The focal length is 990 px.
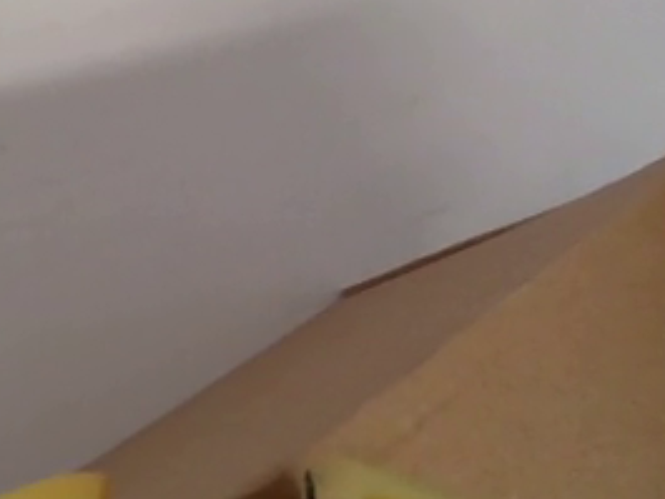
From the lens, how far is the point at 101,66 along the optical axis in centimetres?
21.3

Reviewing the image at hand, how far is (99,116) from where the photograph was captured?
21.0cm

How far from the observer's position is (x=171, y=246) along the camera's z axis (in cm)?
21.7

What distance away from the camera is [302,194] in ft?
0.82

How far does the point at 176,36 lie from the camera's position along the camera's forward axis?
232 millimetres

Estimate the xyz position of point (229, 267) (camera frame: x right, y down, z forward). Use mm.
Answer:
(-24, 4, 228)

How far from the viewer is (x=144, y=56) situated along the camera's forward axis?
0.22 meters

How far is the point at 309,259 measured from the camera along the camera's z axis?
0.25 m

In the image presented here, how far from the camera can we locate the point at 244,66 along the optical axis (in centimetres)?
24.7

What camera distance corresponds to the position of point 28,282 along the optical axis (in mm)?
189
